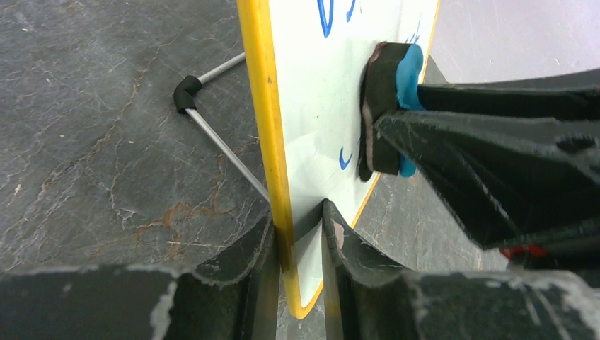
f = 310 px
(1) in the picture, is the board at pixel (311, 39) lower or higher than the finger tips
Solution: higher
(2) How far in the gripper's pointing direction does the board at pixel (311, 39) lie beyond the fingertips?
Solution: around 0.7 cm
